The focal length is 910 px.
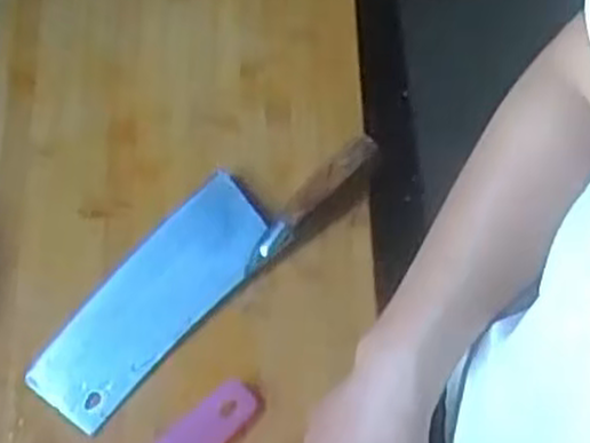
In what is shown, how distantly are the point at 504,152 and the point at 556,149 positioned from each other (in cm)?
2.4

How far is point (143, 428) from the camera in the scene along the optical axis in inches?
23.71

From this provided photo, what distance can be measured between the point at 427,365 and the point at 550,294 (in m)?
0.126

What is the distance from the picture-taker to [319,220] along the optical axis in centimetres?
64.0

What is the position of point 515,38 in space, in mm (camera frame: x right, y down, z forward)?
(231, -192, 951)

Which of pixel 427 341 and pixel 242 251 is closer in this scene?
pixel 427 341

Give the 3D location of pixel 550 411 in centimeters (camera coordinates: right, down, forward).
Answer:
(10.9, 8.0, 39.1)

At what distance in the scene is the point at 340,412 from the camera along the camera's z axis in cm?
51.7

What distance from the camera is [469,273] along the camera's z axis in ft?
1.566

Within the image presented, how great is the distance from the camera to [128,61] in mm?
683

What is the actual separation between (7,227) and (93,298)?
0.267ft

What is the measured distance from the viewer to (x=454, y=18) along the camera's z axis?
0.922m

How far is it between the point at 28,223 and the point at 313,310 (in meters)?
0.211

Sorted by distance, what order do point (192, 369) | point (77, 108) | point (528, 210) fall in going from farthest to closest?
point (77, 108)
point (192, 369)
point (528, 210)

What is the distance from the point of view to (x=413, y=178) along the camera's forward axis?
681 mm

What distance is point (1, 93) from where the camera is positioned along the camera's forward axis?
668 mm

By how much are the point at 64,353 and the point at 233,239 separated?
0.138 m

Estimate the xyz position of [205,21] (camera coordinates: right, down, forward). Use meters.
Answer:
(-0.069, -0.153, 0.689)

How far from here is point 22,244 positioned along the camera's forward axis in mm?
635

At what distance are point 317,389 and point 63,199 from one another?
0.225 m

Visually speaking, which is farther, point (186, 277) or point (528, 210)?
point (186, 277)

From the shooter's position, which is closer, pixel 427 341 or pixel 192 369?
pixel 427 341

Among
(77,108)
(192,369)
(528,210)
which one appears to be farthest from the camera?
(77,108)
